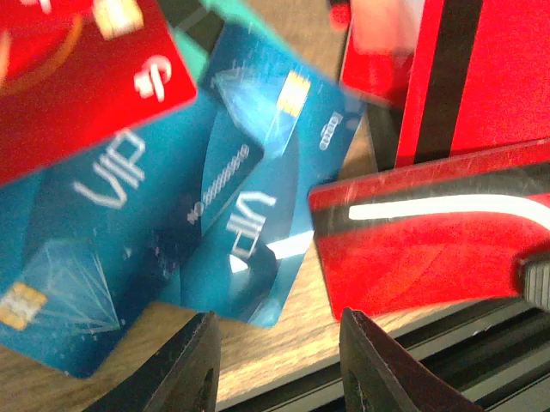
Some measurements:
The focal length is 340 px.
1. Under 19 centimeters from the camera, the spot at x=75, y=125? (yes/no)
Yes
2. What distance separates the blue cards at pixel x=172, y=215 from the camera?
Looks like 9.7 centimeters.
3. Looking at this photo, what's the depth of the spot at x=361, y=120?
Maybe 11.6 centimeters.
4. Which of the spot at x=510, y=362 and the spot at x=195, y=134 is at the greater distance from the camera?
The spot at x=510, y=362, it's more distant.
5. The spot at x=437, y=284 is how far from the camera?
Depth: 12.0 centimeters.
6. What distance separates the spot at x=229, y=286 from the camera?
It's 10.7 centimeters away.
